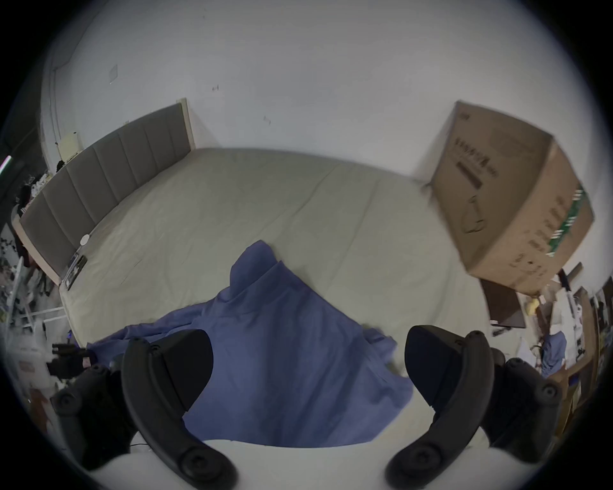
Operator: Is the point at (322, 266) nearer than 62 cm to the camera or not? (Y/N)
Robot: Y
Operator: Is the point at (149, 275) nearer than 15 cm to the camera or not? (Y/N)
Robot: N
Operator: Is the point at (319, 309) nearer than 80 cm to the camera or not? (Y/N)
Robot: Y
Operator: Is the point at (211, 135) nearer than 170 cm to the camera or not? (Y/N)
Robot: Y
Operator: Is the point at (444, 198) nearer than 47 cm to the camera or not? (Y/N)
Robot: N
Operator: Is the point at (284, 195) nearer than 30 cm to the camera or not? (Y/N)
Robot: N
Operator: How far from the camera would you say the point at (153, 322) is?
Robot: 27.1 cm
